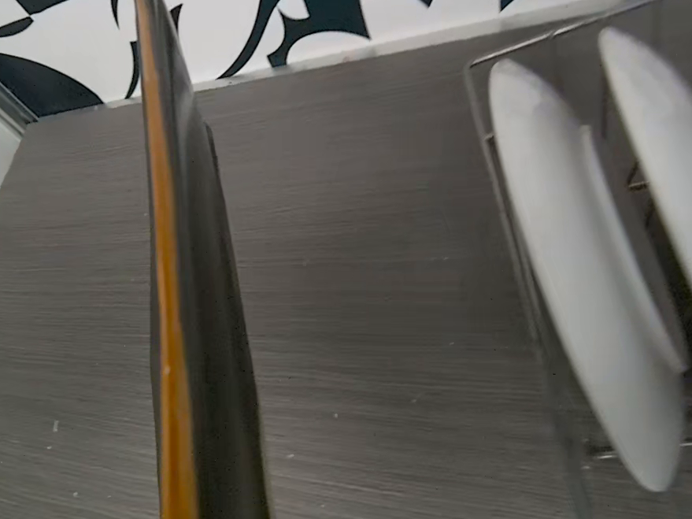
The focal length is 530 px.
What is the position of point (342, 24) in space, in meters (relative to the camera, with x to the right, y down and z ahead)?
(-0.008, -0.228, 0.555)

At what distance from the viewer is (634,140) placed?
0.666 feet

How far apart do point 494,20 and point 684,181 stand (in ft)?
1.245

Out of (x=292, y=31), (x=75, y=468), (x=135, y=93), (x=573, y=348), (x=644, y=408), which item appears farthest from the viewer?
(x=135, y=93)

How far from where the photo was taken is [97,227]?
1.805ft

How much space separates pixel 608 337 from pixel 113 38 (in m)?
0.605

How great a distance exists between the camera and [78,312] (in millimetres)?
499

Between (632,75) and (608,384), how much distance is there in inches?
4.32

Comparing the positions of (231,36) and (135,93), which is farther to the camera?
(135,93)

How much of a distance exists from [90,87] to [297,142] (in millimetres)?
354

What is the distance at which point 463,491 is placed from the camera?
0.341m

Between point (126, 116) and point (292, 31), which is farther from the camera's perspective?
point (126, 116)

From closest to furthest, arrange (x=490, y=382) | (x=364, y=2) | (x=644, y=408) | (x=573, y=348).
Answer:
(x=573, y=348) < (x=644, y=408) < (x=490, y=382) < (x=364, y=2)

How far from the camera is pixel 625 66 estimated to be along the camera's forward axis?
22.6 centimetres

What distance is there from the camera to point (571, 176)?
22.3 cm

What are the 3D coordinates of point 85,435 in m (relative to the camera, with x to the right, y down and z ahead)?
(-0.230, 0.145, 0.434)

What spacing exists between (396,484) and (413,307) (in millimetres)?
116

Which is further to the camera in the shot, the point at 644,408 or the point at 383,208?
the point at 383,208

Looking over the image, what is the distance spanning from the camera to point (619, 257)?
8.84 inches

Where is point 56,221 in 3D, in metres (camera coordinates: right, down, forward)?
(-0.344, -0.042, 0.578)

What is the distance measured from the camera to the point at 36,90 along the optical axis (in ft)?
2.256

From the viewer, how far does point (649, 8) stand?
461 mm

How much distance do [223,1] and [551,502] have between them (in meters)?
0.507
